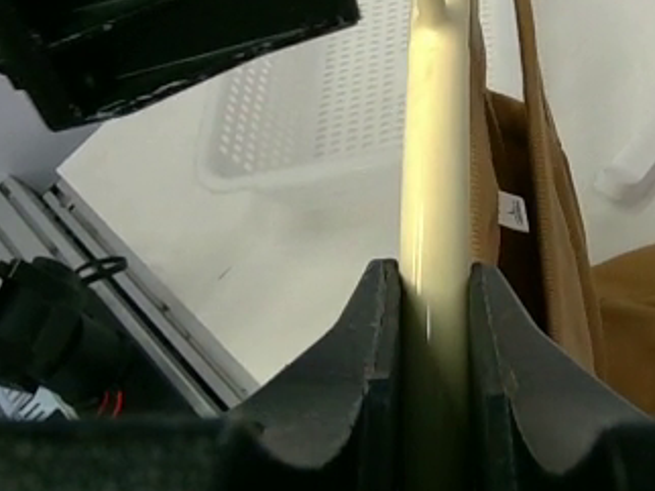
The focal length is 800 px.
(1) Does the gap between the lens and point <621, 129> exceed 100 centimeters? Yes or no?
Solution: No.
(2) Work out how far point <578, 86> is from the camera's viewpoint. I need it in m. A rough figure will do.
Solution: 0.64
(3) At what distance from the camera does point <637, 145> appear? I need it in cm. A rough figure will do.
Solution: 56
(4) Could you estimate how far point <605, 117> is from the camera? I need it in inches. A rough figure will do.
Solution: 24
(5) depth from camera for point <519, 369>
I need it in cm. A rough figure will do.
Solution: 9
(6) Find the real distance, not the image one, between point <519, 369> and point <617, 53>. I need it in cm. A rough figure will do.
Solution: 61
